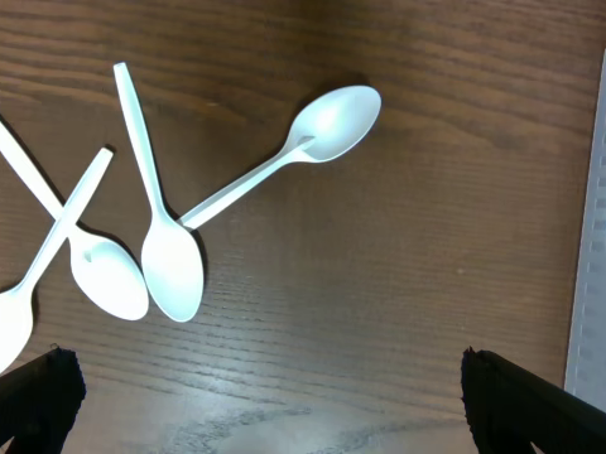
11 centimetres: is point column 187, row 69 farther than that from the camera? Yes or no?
Yes.
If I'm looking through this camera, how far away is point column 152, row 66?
25 centimetres.
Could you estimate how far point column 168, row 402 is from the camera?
26 centimetres.
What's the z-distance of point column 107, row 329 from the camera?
25 centimetres.
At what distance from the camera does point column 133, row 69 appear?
25 centimetres.
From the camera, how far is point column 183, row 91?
26 centimetres.
